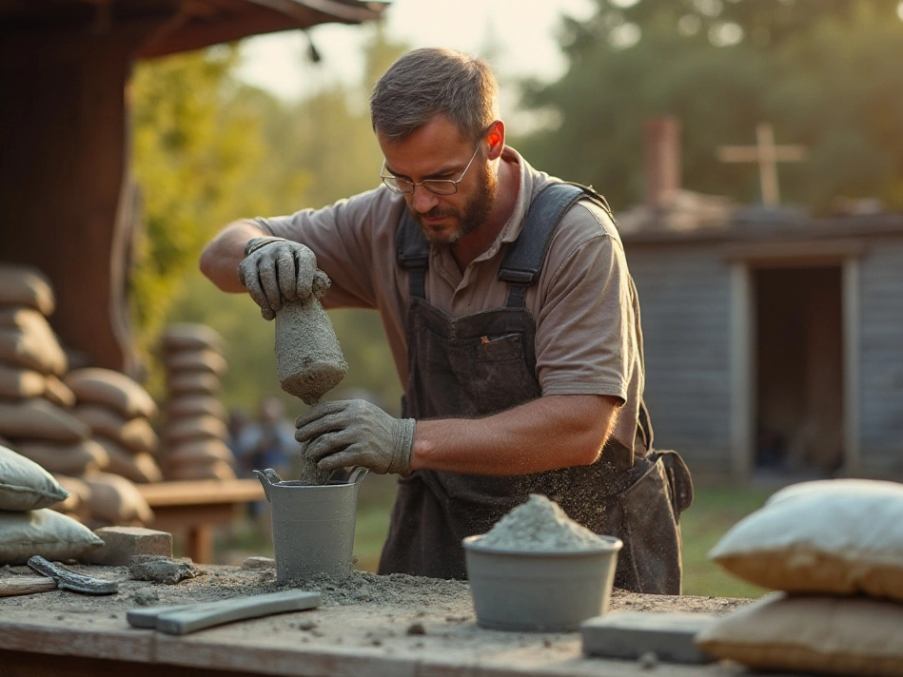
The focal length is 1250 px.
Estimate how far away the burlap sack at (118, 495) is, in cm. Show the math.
Endpoints: (85, 504), (148, 504)
True span ≈ 32.1 cm
Span in pixels = 148 - 85 = 63 px
Depth = focal length · true span / span in pixels = 1250 · 32.1 / 63 = 636.9 cm
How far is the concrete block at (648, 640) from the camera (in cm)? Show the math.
Endpoints: (582, 650), (712, 659)
True span ≈ 23.5 cm
Span in pixels = √((712 - 582)² + (659 - 650)²) = 130 px
Depth = focal length · true span / span in pixels = 1250 · 23.5 / 130 = 226.0 cm
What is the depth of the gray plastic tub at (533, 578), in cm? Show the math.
Endpoints: (469, 583), (612, 585)
True span ≈ 28.0 cm
Span in pixels = √((612 - 469)² + (585 - 583)²) = 143 px
Depth = focal length · true span / span in pixels = 1250 · 28.0 / 143 = 244.8 cm
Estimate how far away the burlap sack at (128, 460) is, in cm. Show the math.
Endpoints: (95, 437), (162, 479)
True span ≈ 45.6 cm
Span in pixels = √((162 - 95)² + (479 - 437)²) = 79 px
Depth = focal length · true span / span in pixels = 1250 · 45.6 / 79 = 721.5 cm
